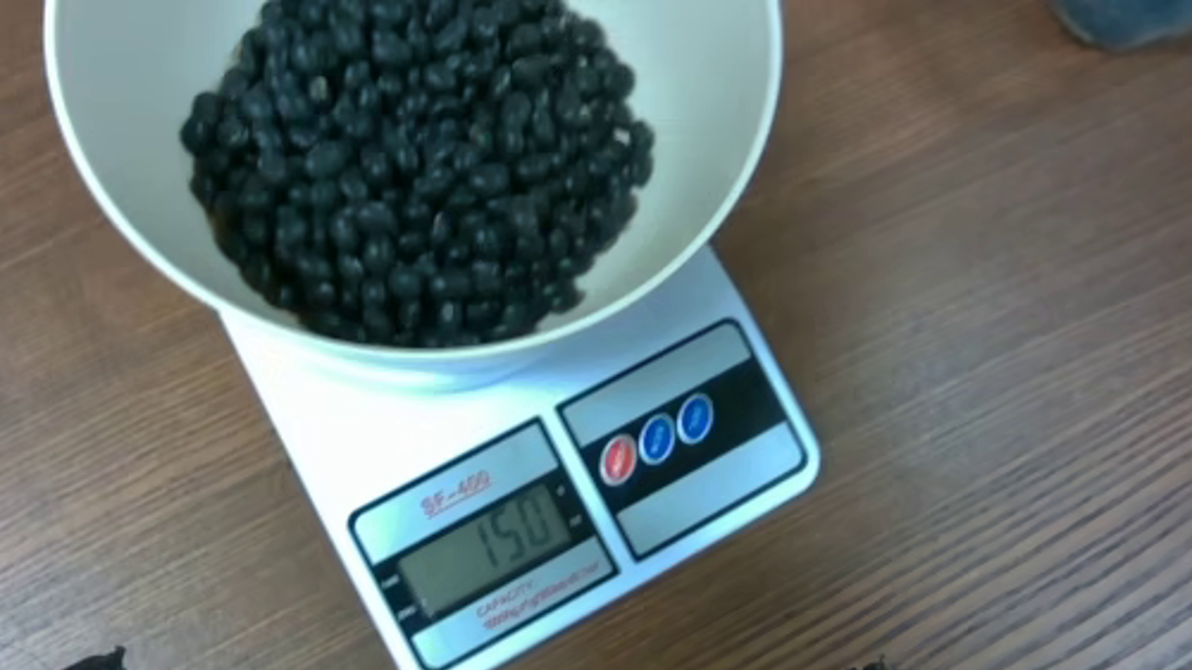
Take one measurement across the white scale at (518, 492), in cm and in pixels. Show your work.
Actual span ~ 15.2 cm
Edge pixels: (319, 516), (741, 305)
Span in pixels = sqrt((741 - 319)**2 + (516 - 305)**2) = 472 px
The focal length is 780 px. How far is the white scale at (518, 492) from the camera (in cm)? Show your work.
Depth = focal length * actual span / span in pixels = 780 * 15.2 / 472 = 25.1 cm
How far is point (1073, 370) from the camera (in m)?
0.285
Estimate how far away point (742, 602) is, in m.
0.261
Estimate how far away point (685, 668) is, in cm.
25.6
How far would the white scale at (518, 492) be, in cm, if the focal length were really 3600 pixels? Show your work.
Depth = focal length * actual span / span in pixels = 3600 * 15.2 / 472 = 115.9 cm
